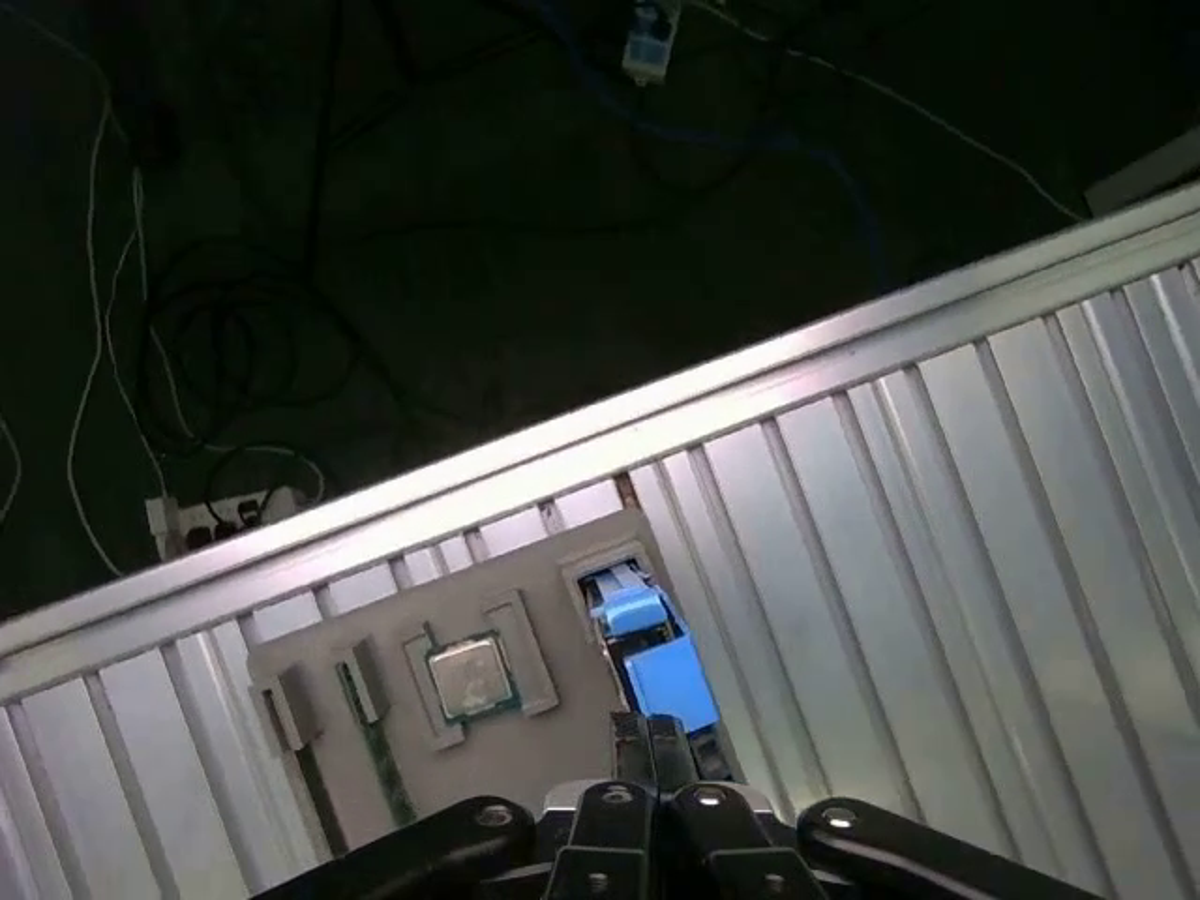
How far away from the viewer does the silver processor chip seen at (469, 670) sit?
Looks like 0.347 metres.
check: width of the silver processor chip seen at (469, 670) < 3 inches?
yes
